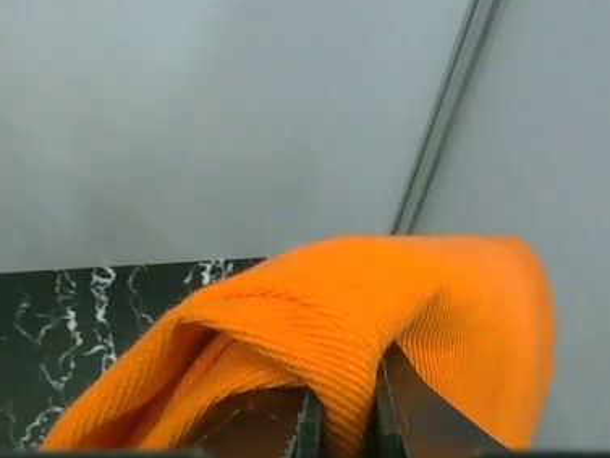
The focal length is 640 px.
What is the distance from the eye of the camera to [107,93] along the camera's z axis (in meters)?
0.668

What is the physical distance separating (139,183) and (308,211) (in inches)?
8.60

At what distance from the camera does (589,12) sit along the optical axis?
1.736 feet

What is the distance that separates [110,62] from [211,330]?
0.579 m

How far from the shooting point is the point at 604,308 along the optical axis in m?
0.524

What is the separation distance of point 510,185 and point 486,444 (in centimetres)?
60.6

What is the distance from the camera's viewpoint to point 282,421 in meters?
0.089

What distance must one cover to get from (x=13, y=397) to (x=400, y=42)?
1.852 ft

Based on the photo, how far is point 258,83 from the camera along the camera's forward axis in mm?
697

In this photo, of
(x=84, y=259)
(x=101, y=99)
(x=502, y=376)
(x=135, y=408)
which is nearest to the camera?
(x=135, y=408)

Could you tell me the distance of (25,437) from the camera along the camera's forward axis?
659 mm

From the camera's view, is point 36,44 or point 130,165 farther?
point 130,165

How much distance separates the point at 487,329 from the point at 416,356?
0.088ft

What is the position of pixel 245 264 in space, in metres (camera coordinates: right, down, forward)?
(-0.081, 0.050, 0.880)

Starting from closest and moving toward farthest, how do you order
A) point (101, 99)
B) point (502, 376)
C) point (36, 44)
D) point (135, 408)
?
point (135, 408)
point (502, 376)
point (36, 44)
point (101, 99)

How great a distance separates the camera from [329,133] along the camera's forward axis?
764 millimetres

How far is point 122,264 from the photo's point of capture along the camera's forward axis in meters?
0.849

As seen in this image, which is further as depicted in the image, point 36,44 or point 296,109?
point 296,109

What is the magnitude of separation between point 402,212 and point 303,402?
0.790 m

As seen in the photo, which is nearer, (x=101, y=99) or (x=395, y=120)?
(x=101, y=99)

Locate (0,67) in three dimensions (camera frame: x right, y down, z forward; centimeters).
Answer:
(-28.5, -15.2, 62.5)

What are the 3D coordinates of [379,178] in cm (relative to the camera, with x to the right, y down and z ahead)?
(9.9, -6.6, 83.6)

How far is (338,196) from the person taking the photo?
84.6cm
